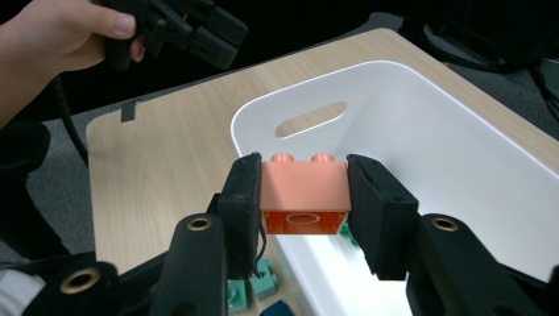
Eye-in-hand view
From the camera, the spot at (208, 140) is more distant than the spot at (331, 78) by 15.3 cm.
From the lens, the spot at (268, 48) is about 103.5 cm away.
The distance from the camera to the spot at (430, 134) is 27.2 cm.
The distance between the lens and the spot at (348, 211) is 9.3 cm.
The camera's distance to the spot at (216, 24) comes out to 30.5 cm.
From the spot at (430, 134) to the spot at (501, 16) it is 149.9 cm.
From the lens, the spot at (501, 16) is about 130.9 cm away.
